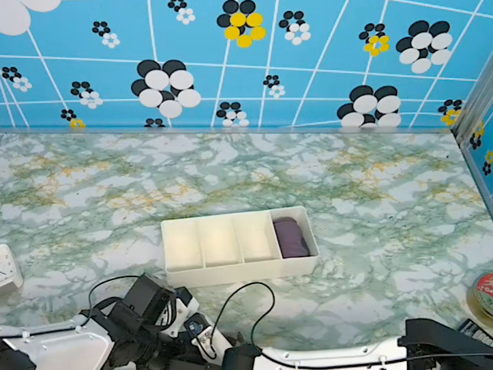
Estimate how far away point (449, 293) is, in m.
0.953
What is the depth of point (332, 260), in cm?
99.8
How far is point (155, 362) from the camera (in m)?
0.761
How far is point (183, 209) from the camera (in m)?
1.083
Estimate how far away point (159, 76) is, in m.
1.150
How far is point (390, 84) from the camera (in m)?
1.165
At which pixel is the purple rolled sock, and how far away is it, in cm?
(290, 237), 97.0 cm
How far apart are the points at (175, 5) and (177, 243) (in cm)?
48.2
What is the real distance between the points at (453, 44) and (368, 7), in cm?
22.4
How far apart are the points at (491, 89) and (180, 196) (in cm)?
74.4
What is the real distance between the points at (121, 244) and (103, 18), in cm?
46.9
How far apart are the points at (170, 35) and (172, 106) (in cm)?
19.5
